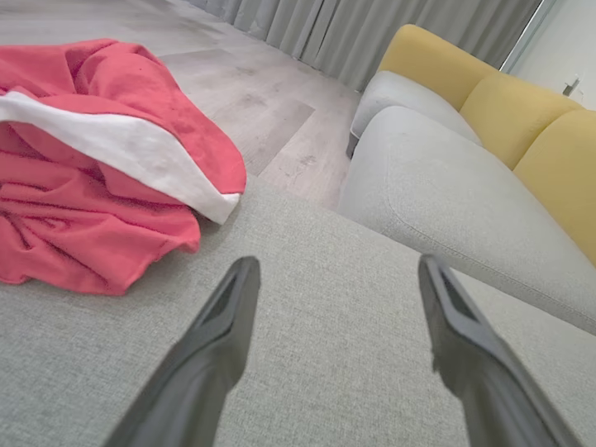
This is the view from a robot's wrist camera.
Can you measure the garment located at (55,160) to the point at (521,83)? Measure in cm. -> About 226.6 centimeters.
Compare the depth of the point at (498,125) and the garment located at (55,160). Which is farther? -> The point at (498,125).
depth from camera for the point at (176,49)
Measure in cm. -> About 216.4 centimeters.
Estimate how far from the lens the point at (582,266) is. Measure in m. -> About 0.784 meters.
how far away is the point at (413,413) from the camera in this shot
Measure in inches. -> About 9.5 inches.
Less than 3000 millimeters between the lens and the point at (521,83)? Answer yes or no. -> Yes.
